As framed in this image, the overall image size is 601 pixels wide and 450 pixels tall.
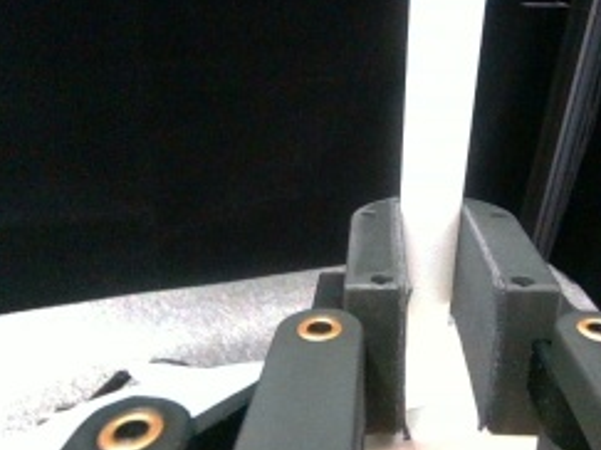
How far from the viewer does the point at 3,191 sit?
46.25 inches

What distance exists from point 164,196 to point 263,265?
0.329 meters

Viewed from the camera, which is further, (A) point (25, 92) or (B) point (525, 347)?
(A) point (25, 92)

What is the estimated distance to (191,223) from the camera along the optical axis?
4.377ft

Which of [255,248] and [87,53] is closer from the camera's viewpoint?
[87,53]

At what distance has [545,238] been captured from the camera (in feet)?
4.879

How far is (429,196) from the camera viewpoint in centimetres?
9.8

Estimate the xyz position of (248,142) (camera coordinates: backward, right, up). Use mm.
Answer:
(-1264, -114, 191)

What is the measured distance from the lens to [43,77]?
3.555 feet

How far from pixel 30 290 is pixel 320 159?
72.4 cm

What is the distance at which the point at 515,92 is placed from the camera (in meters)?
1.353

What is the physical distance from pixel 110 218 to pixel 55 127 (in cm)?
23.1

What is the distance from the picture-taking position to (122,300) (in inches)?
63.79

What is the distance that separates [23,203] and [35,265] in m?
0.155

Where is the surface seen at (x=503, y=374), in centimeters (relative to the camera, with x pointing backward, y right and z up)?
(-7.6, 3.0, -2.2)

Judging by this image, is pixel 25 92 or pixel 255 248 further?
pixel 255 248

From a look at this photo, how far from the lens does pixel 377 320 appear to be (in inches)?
3.00
